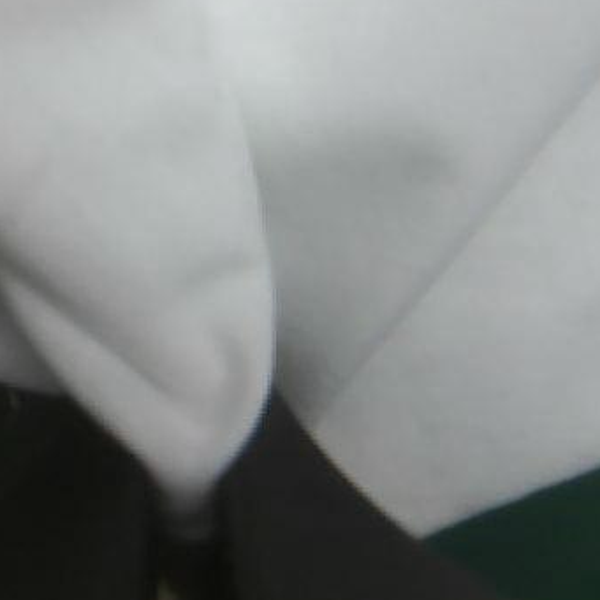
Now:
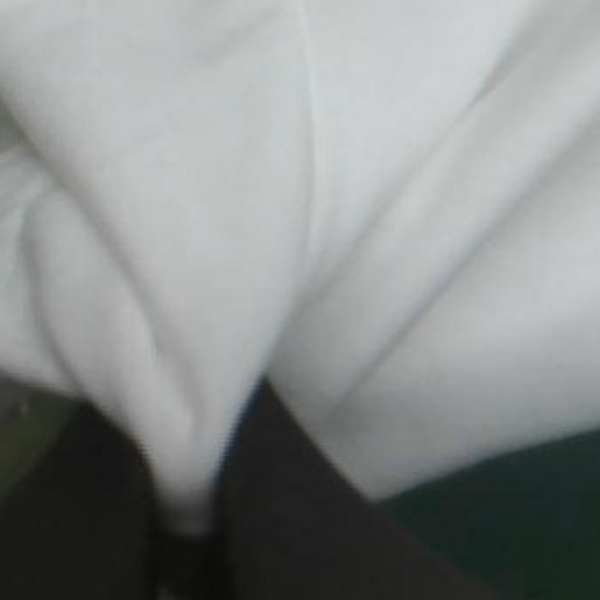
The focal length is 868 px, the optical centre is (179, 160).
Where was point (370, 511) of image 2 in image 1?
on the gripper
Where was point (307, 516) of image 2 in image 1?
on the gripper
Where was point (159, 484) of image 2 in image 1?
on the gripper
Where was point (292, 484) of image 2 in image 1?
on the gripper
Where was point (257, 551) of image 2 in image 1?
on the gripper
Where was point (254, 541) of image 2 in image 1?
on the gripper
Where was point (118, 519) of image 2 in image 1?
on the gripper
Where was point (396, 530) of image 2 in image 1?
on the gripper
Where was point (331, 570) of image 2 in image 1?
on the gripper
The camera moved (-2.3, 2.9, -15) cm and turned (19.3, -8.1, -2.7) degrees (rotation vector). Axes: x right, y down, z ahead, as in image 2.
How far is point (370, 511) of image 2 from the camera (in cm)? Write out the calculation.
Match in image 1: it moves with the camera, so can't triangulate
Depth by eye ≈ 7.5 cm
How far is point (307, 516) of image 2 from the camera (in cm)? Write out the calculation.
Match in image 1: it moves with the camera, so can't triangulate
Depth by eye ≈ 7.3 cm
